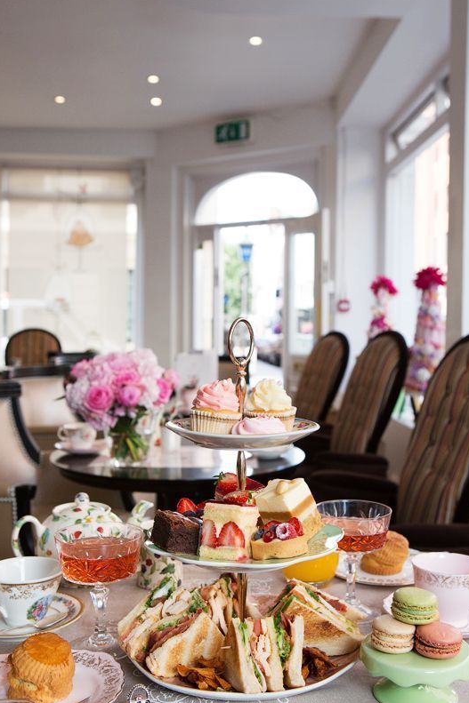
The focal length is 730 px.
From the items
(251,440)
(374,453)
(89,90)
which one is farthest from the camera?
(89,90)

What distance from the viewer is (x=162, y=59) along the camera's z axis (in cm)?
562

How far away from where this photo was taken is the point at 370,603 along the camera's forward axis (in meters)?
1.19

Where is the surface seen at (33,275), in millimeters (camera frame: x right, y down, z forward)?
(-2323, -884, 8480)

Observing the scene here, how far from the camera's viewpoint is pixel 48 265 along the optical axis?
8.49 metres

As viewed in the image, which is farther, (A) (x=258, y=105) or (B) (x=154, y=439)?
(A) (x=258, y=105)

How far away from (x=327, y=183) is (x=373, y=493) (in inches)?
187

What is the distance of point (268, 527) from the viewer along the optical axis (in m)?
0.87

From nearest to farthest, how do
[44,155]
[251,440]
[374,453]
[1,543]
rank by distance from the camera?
[251,440], [1,543], [374,453], [44,155]

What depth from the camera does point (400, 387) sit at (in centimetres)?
298

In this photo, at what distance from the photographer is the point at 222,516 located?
2.82 ft

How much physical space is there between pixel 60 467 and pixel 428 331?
199 cm

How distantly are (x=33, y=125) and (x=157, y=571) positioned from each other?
287 inches

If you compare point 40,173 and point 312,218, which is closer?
point 312,218

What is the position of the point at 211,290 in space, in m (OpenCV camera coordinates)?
(-0.25, -0.66, 7.93)

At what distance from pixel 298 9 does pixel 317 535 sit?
3441 mm

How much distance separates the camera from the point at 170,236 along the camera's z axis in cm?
793

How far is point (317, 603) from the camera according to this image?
3.15ft

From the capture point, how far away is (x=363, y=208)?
6.43 meters

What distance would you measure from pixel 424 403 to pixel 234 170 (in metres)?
5.83

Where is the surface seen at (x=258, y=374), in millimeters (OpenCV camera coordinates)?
(256, 246, 7820)

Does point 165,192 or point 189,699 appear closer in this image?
point 189,699

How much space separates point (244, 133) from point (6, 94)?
222 cm
